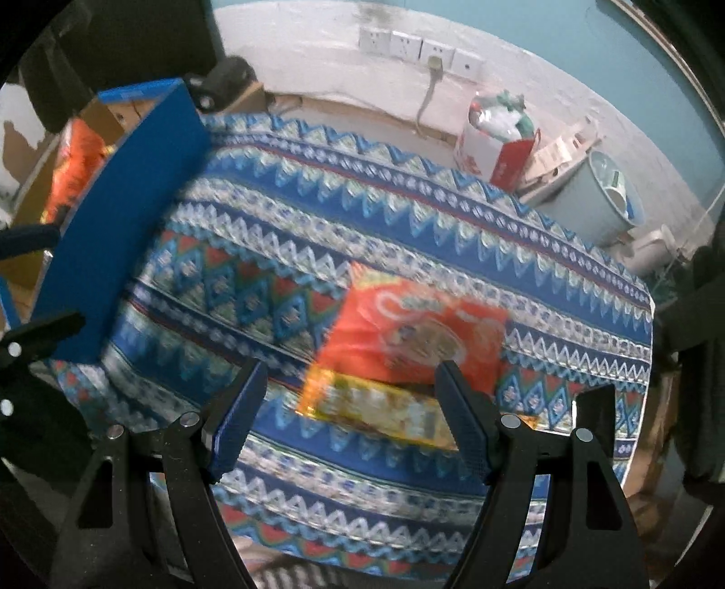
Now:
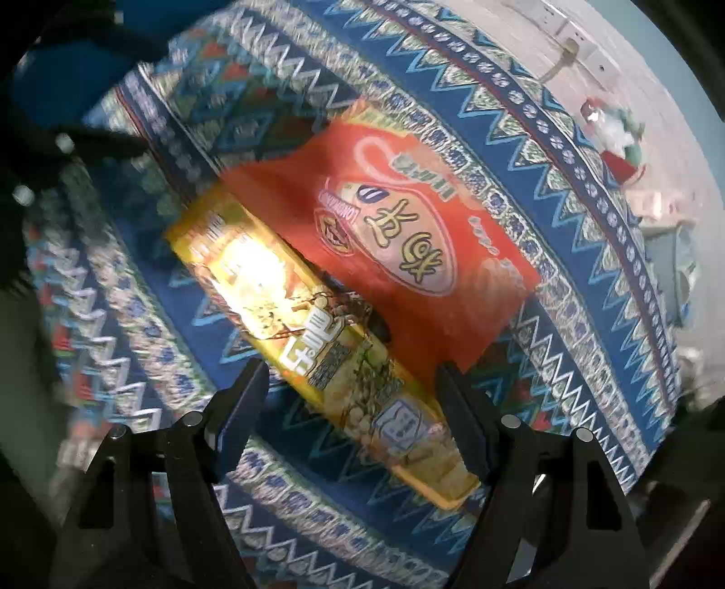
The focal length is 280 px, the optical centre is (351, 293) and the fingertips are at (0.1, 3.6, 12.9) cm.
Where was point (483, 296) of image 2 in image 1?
[482, 346]
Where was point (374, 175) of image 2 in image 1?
[399, 319]
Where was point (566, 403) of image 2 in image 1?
[561, 361]
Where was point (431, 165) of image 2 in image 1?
[423, 294]
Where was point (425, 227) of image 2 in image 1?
[439, 333]
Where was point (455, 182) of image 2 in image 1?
[439, 296]
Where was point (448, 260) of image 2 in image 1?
[458, 342]
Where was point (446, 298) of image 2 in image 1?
[466, 361]
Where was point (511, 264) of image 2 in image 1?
[487, 319]
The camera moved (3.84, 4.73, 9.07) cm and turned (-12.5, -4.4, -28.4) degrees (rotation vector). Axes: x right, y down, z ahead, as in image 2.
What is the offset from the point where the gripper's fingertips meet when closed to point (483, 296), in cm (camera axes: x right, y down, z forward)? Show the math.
In image 1: (482, 346)
Lens distortion: too large to triangulate
Depth by eye ~ 11.8 cm
Right of the camera ~ 6.0 cm
Down from the camera ~ 0.2 cm
Offset = (right, down, depth) - fingertips = (6.0, 0.2, 11.8) - (0.1, 3.6, 12.9) = (5.9, -3.4, -1.1) cm
Between the fingers? no
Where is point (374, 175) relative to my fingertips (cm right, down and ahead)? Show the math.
In image 1: (399, 319)
Lens distortion: small
Without the rotation = (399, 319) rotated by (12.5, 4.4, 28.4) degrees = (417, 285)
Disparity in y = 285 - 175 = 110 px
Pixels from centre = 285 - 293 = -8 px
Depth = (focal length * move down - pixels from centre * move ahead) / disparity = (280 * 4.73 - (-8) * 9.07) / 110 = (1324.4 - (-72.56)) / 110 = 1396.96 / 110 = 12.7 cm
Right of the camera ~ 1.1 cm
Down from the camera ~ -5.6 cm
Offset = (right, down, depth) - fingertips = (1.1, -5.6, 12.7) - (0.1, 3.6, 12.9) = (1.0, -9.2, -0.2) cm
Between the fingers? no
